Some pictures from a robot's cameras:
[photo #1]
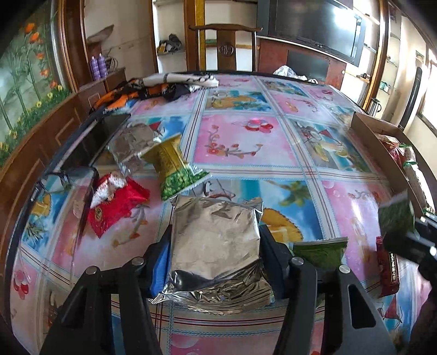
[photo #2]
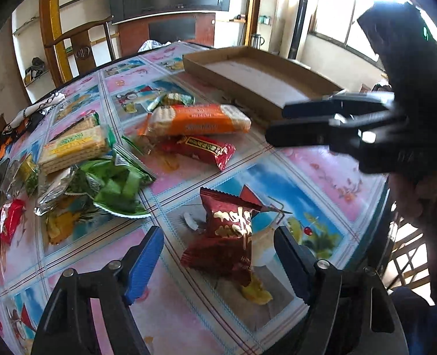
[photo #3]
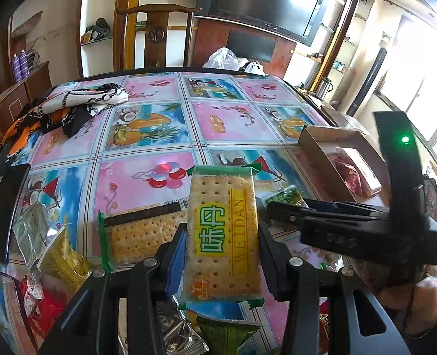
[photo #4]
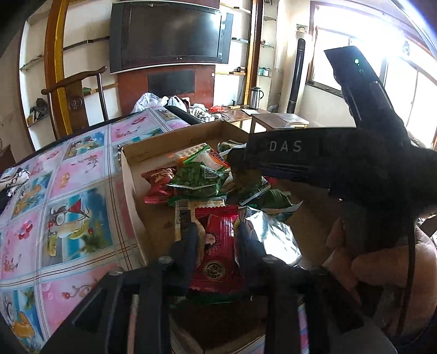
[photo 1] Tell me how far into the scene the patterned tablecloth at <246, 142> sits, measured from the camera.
The depth is 21.6 centimetres.

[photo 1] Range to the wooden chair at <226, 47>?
79.2 centimetres.

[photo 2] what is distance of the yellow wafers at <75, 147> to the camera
The depth is 14.3 centimetres.

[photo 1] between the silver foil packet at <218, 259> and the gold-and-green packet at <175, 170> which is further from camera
It's the gold-and-green packet.

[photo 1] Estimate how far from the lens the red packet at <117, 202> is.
Approximately 13.5 centimetres.

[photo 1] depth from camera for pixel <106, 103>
Depth: 32.5 centimetres.

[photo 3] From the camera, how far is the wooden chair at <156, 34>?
Roughly 68.1 centimetres.

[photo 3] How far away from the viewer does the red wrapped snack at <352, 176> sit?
23.3 centimetres from the camera.

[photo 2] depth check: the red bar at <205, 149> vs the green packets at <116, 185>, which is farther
The red bar is the farther one.

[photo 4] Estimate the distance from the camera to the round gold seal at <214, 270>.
It's 9.4 centimetres away.

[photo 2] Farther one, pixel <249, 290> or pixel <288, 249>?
Pixel <249, 290> is the more distant one.

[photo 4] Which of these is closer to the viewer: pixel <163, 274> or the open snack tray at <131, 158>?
Pixel <163, 274> is nearer the lens.

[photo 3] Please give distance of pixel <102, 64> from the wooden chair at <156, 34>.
I get 59.3 centimetres.

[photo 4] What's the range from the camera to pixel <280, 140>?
Roughly 8.1 centimetres from the viewpoint.

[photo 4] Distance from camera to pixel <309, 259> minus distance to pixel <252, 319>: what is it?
The gap is 3.8 centimetres.

